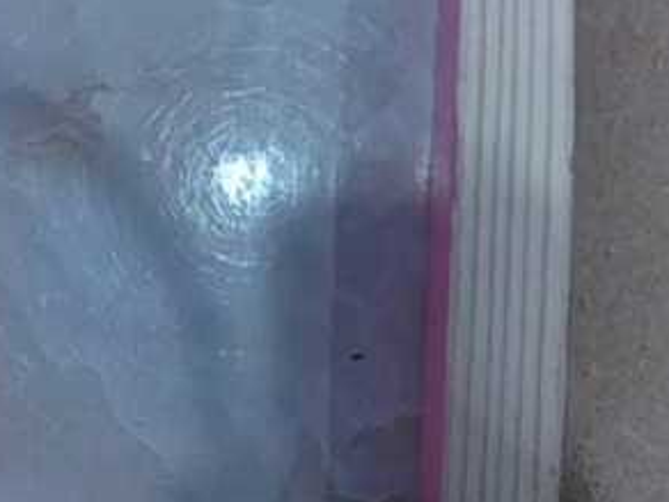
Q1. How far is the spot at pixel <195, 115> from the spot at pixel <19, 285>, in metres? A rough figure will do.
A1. Around 0.03 m, point to point.

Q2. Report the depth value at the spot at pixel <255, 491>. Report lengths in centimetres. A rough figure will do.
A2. That's 11 cm.

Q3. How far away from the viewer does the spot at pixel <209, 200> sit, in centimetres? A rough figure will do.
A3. Close to 11 cm.

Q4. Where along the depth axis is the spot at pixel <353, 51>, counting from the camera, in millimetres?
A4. The depth is 110 mm.

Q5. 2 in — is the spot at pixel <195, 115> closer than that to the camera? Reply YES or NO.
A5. NO

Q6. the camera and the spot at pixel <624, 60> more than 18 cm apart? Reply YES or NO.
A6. NO

